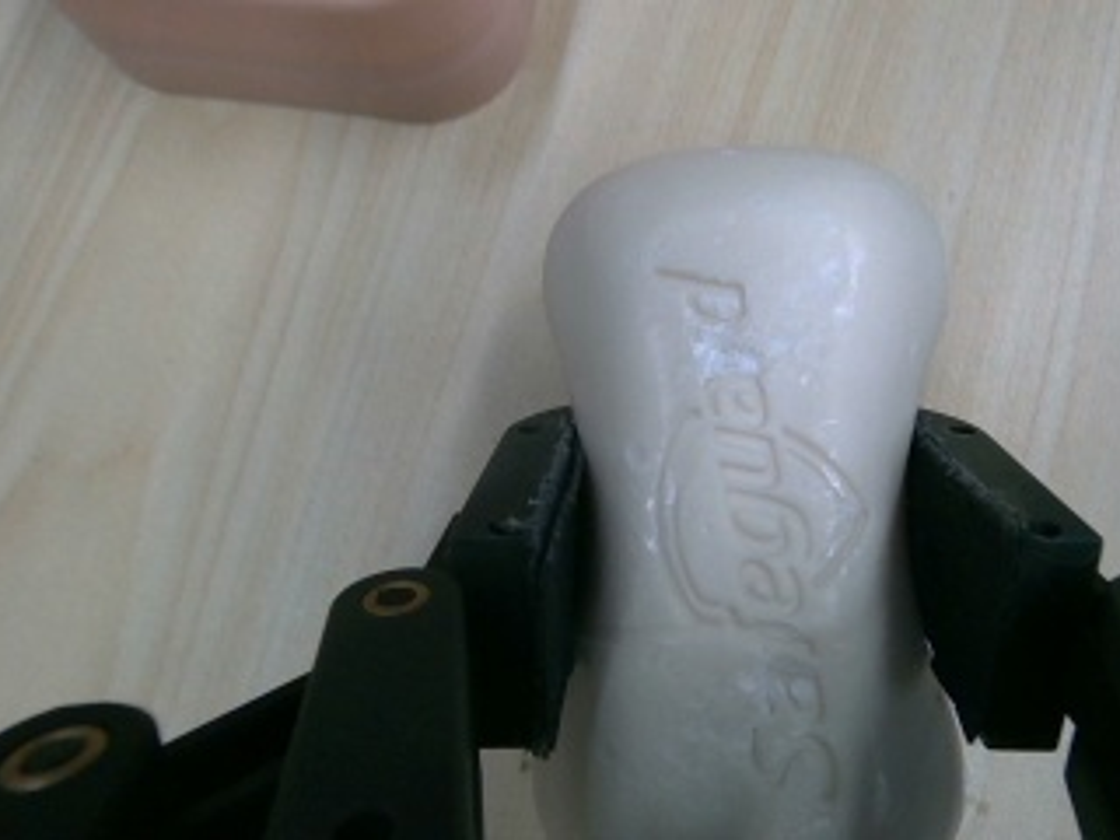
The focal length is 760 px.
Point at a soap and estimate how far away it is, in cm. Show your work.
Position in the image: (397, 61)
Edges: (117, 61), (519, 61)
Apparent size = 519 − 117 = 402 px
Actual size ≈ 7.2 cm
Distance = focal length × actual size ÷ apparent size = 760 × 7.2 ÷ 402 = 13.6 cm
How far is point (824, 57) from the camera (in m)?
0.145
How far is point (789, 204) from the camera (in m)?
0.077
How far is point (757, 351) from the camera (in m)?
0.074
